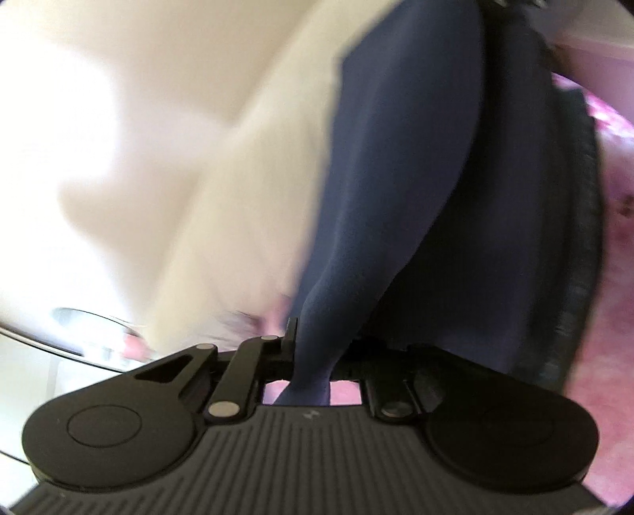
Question: Do you think the spot at pixel (151, 34) or the spot at pixel (183, 365) is closer to the camera?
Answer: the spot at pixel (183, 365)

Question: How far into the scene is the spot at pixel (175, 174), counting from the camera in mm?
Answer: around 612 millimetres

Question: Please identify which of the spot at pixel (224, 30) and the spot at pixel (234, 401) is nearest the camera.
Answer: the spot at pixel (234, 401)

Question: Which of the spot at pixel (124, 111) and the spot at pixel (105, 71) is at the front, depth-wise?
Answer: the spot at pixel (105, 71)

